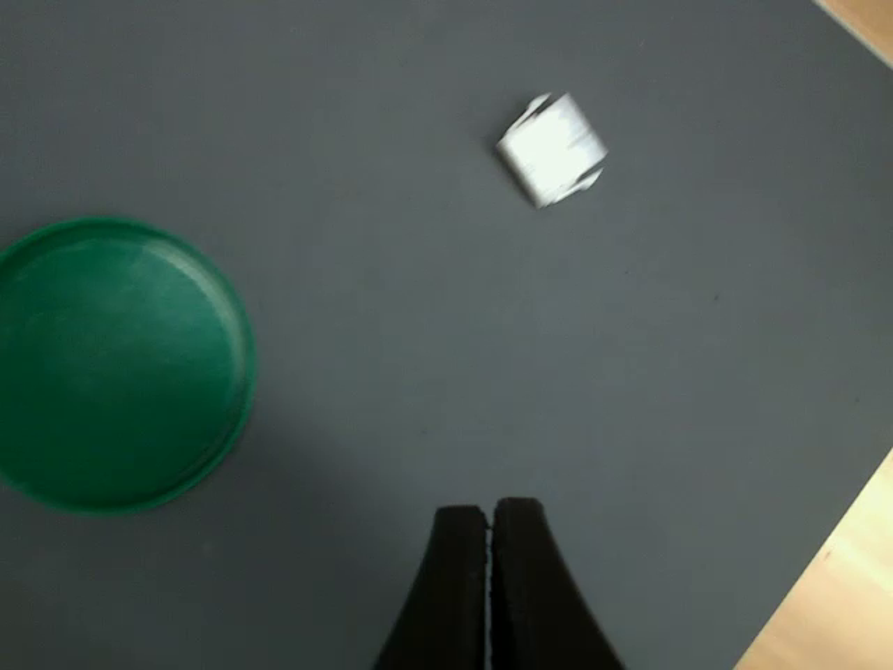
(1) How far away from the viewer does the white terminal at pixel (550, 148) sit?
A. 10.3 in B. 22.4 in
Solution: A
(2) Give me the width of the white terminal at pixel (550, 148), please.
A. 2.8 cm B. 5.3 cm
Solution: A
